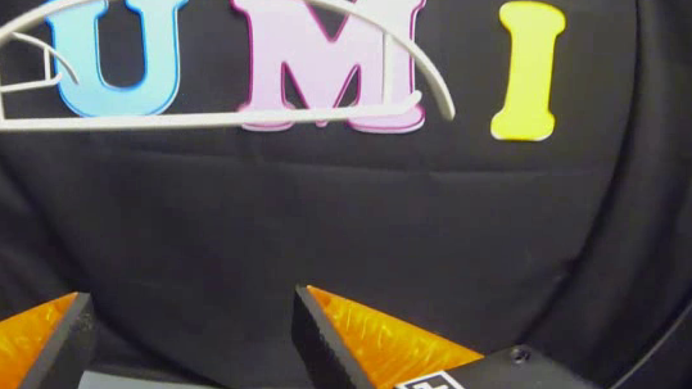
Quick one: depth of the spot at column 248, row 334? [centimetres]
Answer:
Roughly 83.6 cm.
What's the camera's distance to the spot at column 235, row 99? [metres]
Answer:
Close to 0.668 m.
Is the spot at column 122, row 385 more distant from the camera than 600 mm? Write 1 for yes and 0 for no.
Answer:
1
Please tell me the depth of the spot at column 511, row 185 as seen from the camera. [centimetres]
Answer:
76.1 cm, roughly.
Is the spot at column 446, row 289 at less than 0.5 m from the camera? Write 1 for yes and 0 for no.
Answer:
0
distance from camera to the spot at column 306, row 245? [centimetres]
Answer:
Close to 75.4 cm.
